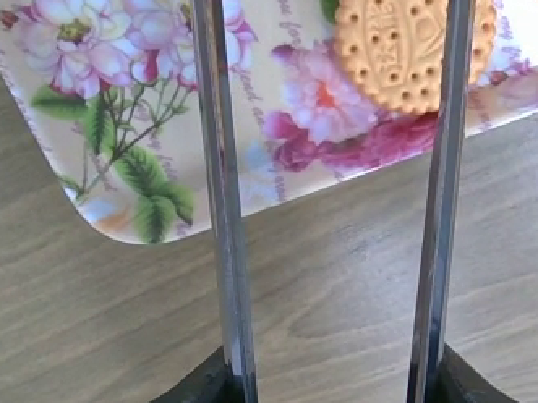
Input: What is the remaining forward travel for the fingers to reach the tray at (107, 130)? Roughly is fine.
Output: 9 centimeters.
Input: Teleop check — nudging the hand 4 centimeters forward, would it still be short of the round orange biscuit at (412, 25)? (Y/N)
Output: Y.
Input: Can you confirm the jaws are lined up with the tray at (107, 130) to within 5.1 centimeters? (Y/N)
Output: N.
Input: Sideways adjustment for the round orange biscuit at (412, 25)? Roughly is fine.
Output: Right 2 centimeters.
